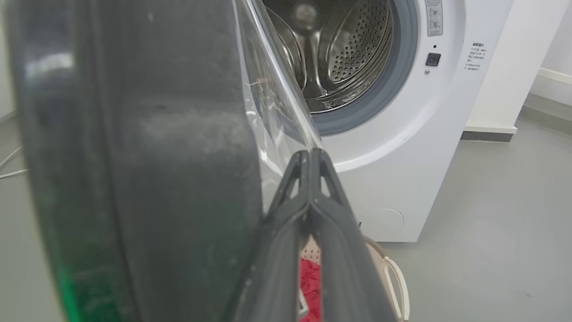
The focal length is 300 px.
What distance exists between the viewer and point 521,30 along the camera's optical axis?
0.990 m

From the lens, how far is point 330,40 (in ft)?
2.789

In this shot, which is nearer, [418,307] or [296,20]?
[418,307]

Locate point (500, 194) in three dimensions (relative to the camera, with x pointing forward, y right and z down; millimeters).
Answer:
(955, 728, 119)

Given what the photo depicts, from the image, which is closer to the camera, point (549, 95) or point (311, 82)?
point (311, 82)

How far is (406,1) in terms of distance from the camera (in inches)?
17.47

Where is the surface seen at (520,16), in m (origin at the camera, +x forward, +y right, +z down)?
(0.959, 0.850, -0.524)

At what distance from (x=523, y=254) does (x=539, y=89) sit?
1286 millimetres

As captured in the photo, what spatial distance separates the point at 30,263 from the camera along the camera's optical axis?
2.354 feet

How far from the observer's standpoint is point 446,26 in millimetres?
463

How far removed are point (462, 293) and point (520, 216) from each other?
0.410 m

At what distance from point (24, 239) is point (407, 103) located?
36.68 inches

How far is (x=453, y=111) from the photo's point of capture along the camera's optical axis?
1.743 feet

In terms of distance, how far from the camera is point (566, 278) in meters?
0.693

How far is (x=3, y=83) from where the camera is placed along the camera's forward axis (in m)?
1.076

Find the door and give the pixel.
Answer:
(141, 142)

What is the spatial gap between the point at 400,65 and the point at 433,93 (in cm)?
8.9
